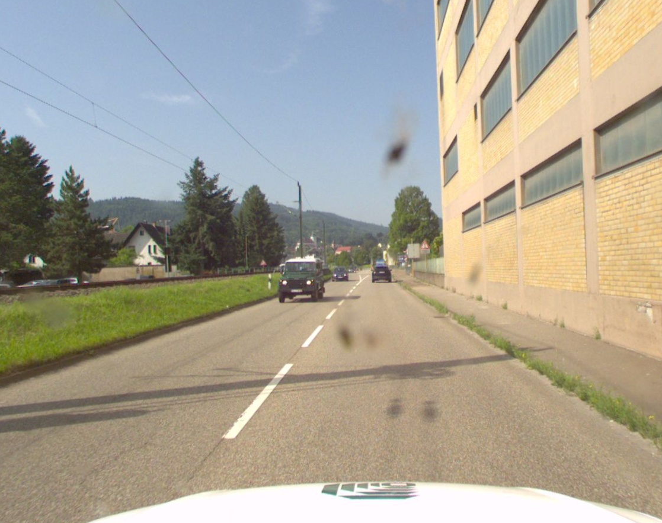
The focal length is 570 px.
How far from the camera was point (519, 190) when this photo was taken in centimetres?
1558

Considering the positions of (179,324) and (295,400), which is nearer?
(295,400)

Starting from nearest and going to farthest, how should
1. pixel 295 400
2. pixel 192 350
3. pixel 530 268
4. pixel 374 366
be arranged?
pixel 295 400 < pixel 374 366 < pixel 192 350 < pixel 530 268

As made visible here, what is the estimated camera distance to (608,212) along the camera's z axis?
9622 mm

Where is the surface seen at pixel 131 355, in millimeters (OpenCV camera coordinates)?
(-3600, 1698, 10668)

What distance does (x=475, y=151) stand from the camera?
22231 mm

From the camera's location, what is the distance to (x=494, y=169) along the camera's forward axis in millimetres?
18708

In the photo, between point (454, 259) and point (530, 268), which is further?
point (454, 259)

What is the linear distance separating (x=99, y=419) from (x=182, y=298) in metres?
13.3

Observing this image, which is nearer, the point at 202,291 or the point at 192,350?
the point at 192,350

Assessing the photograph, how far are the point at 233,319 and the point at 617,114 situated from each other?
40.5 feet

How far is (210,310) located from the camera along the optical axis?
18641 mm

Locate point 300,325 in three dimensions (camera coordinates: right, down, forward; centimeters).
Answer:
(-74, 167, 1521)

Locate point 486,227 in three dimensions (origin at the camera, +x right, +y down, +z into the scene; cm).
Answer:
(565, -119, 2044)

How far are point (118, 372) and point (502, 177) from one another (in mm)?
12794

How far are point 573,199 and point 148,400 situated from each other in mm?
8777

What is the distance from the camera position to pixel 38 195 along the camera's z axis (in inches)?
1655

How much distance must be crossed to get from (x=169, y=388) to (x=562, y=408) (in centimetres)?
480

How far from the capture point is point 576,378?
6.55 metres

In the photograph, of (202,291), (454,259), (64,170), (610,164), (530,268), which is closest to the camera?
(610,164)

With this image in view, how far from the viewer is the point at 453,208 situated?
95.2 ft

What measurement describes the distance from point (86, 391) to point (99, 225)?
1875 inches

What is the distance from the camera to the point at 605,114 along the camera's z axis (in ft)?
31.4
